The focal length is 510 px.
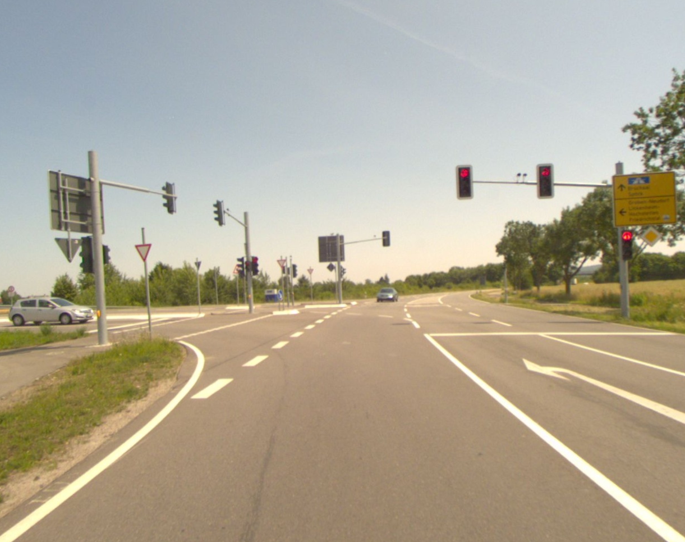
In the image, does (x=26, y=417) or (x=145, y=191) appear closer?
(x=26, y=417)

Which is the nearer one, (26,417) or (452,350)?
(26,417)

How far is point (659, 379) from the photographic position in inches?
328

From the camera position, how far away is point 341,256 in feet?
145

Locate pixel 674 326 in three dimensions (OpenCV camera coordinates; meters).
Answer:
(11.65, 2.01, 18.16)

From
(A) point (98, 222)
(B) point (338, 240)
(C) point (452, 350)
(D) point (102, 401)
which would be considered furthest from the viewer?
(B) point (338, 240)

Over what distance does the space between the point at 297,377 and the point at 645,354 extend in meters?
7.94

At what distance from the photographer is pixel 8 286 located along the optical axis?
5002 centimetres

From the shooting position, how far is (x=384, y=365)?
34.5 ft

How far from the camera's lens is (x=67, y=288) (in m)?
55.7

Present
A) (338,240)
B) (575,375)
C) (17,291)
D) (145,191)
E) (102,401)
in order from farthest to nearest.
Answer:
1. (17,291)
2. (338,240)
3. (145,191)
4. (575,375)
5. (102,401)

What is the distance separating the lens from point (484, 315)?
999 inches

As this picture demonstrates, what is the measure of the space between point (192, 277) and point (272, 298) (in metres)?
11.0

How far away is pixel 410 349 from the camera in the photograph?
1315 cm

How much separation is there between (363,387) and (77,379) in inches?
251

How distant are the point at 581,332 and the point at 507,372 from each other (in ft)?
27.9

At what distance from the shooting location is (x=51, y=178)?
49.2 feet

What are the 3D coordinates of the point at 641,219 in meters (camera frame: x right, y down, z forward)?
(11.39, -1.90, 19.86)

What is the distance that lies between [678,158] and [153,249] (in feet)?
81.5

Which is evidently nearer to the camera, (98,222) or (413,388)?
(413,388)

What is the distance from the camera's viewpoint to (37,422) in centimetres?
665

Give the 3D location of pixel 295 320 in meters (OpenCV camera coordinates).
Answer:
(-2.34, 2.43, 24.57)

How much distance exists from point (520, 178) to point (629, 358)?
11.1 metres
